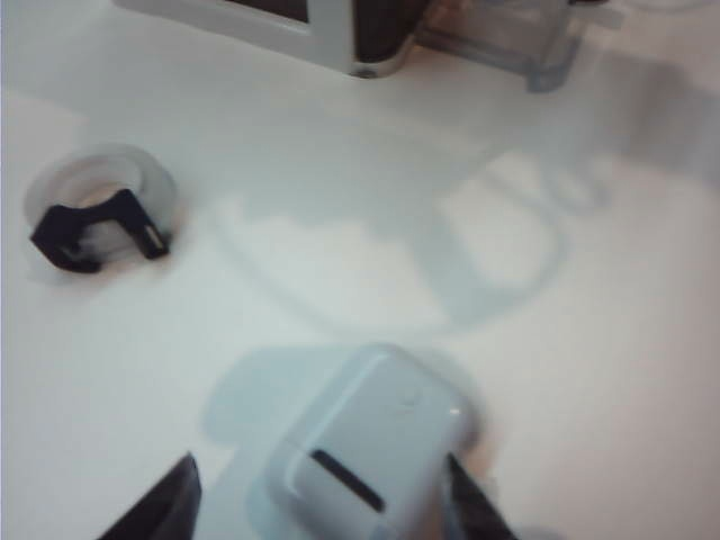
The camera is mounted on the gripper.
Say how the jaws should travel, in their own frame, to arrive at the small black clip located at x=56, y=236. Give it in millimeters. 97 mm to the left, 6 mm up, 91 mm forward.
